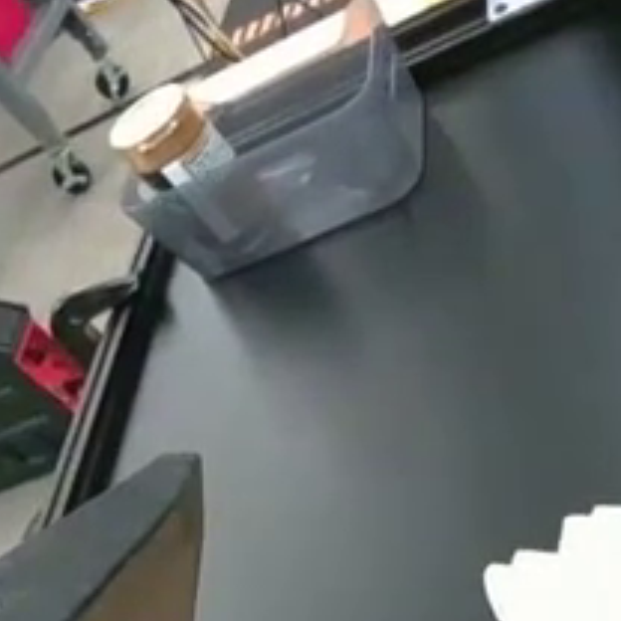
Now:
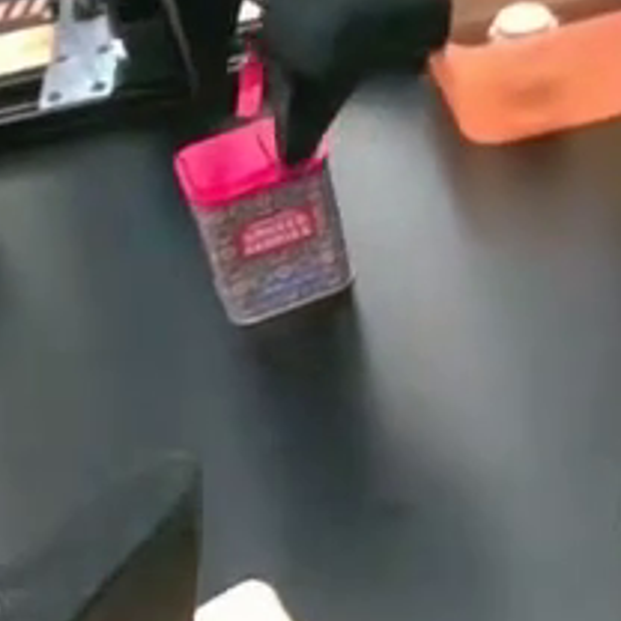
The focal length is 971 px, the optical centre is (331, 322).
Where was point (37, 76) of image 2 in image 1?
out of view
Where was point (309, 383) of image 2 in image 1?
out of view
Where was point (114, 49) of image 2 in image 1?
out of view
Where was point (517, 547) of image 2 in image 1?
out of view
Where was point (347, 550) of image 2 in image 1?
out of view
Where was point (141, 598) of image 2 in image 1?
on the gripper
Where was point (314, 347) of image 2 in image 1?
out of view
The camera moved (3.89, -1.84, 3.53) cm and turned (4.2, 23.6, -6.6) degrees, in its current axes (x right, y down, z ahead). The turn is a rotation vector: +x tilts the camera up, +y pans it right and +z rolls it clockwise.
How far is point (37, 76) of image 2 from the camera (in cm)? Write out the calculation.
Same point in image 1: out of view, so can't triangulate
Depth by eye ≈ 67.7 cm
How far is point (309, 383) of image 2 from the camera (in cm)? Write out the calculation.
Same point in image 1: out of view, so can't triangulate
Depth by eye ≈ 44.5 cm
